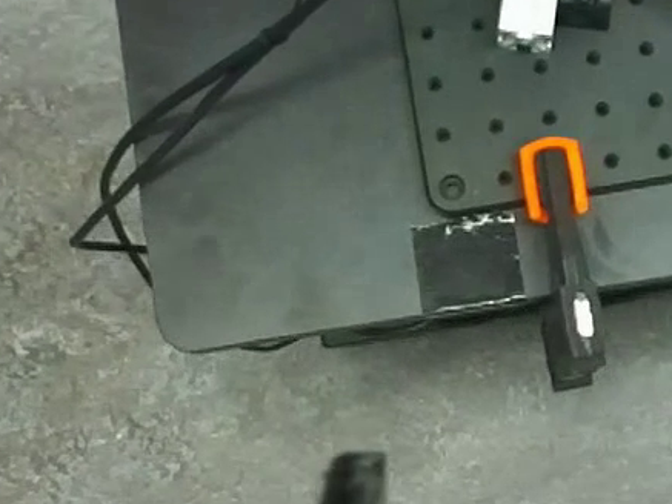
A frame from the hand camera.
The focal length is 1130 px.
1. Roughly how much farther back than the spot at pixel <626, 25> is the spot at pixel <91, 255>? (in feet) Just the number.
2.8
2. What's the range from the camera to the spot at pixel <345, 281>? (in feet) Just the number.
1.8
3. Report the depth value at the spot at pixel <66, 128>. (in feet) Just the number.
4.7
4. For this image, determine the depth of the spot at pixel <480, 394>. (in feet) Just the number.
4.1
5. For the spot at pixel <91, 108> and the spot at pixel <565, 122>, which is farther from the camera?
spot at pixel <91, 108>
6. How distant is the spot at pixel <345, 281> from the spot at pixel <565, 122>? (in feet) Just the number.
0.4
